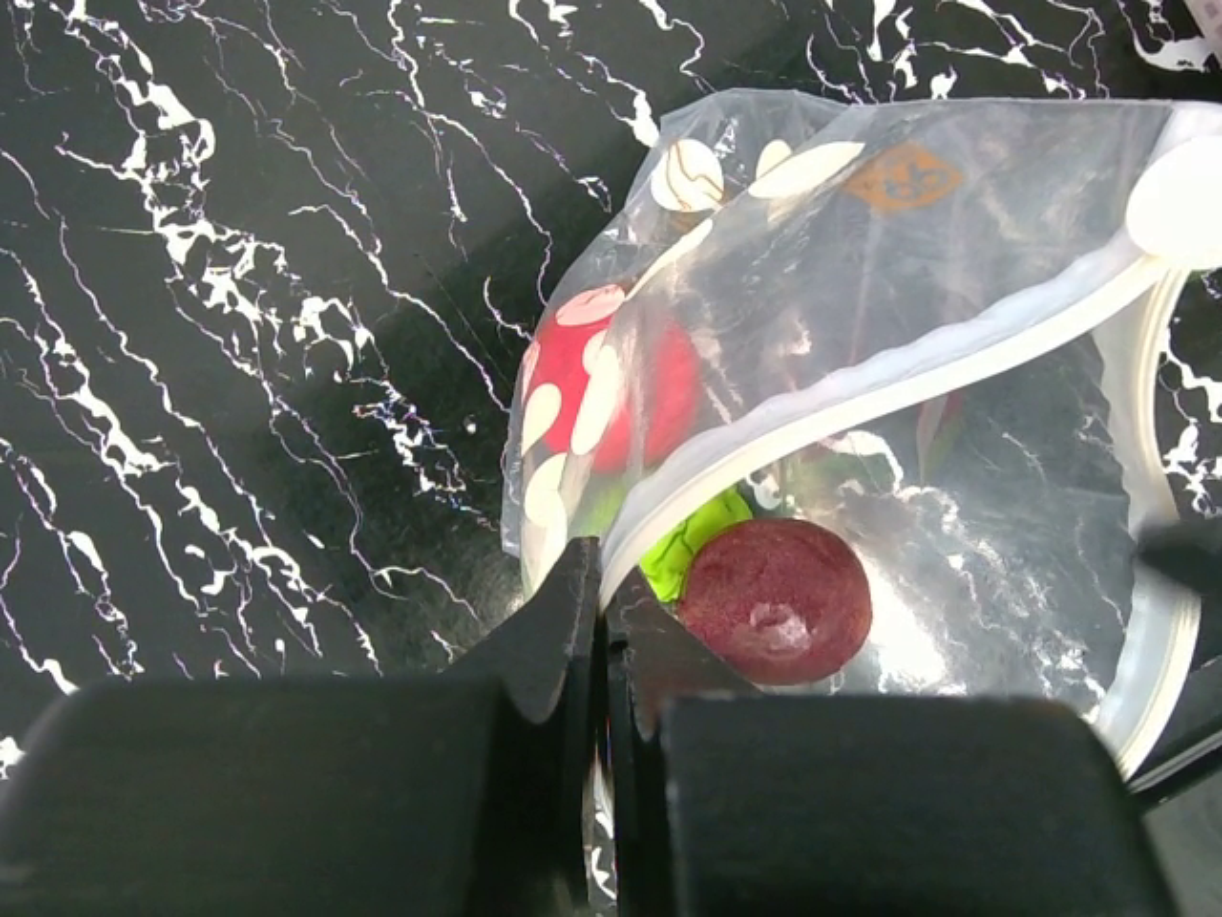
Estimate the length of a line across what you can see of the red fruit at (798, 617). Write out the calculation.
Actual size ≈ 6.0 cm
Edge pixels: (718, 537), (845, 664)
Size in pixels = √((845 − 718)² + (664 − 537)²) = 180 px
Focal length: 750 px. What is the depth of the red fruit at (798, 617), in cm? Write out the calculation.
Distance from the camera = focal length × actual size / size in pixels = 750 × 6.0 / 180 = 25.0 cm
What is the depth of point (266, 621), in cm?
39.0
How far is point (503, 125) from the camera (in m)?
0.365
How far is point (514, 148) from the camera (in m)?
0.365
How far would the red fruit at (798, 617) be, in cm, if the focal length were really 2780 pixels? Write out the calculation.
Distance from the camera = focal length × actual size / size in pixels = 2780 × 6.0 / 180 = 92.7 cm
